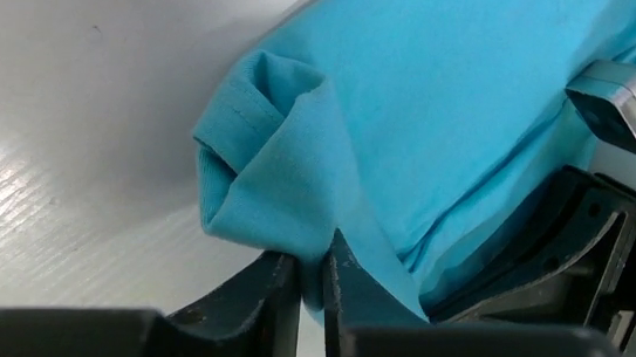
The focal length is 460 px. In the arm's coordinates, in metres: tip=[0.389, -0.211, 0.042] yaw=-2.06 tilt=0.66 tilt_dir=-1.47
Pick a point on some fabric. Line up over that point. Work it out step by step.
Fabric: pixel (402, 112)
Going straight down, the gripper lands at: (274, 194)
Error right in the picture ≈ 0.056 m
Error up in the picture ≈ 0.022 m
Picture right, in the arm's axes = (cos(yaw), sin(yaw)) = (cos(-2.06), sin(-2.06)) = (-0.470, -0.883)
Picture up, in the arm's axes = (-sin(yaw), cos(yaw)) = (0.883, -0.470)
Move = error right × picture right + error up × picture up = 0.056 × (-0.470, -0.883) + 0.022 × (0.883, -0.470) = (-0.007, -0.060) m
Target = tip + move = (0.389, -0.211) + (-0.007, -0.060) = (0.382, -0.271) m
Length of the move = √((-0.007)² + (-0.060)²) = 0.060 m
Lined up before the move (within 0.02 m)? 0.060 ≥ 0.02, so no
